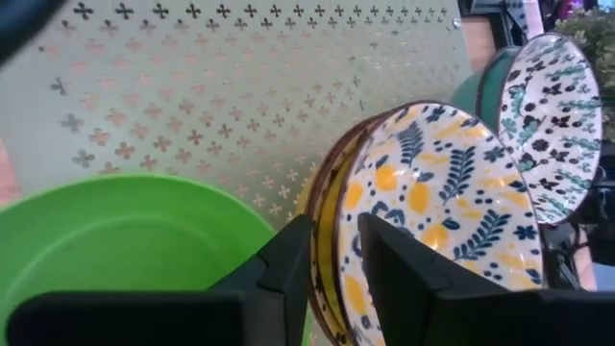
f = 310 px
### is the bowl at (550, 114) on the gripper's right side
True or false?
true

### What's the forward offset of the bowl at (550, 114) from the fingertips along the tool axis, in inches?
approx. 6.0 in

